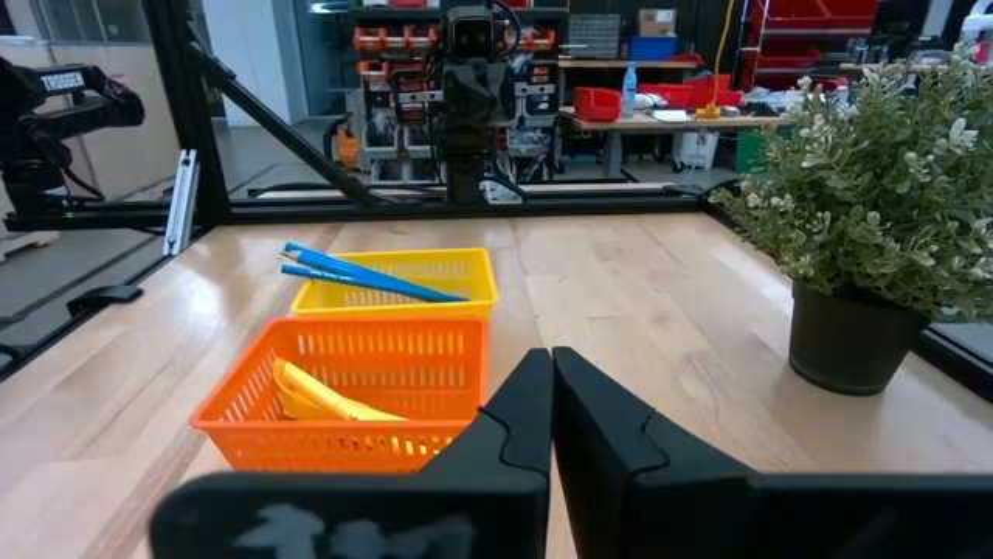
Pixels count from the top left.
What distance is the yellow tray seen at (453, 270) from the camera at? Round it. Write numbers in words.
forty-six centimetres
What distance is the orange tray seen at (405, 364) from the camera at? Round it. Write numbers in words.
thirty-six centimetres
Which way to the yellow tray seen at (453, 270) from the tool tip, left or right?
left
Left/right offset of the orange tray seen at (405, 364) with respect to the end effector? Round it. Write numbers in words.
eight centimetres to the left
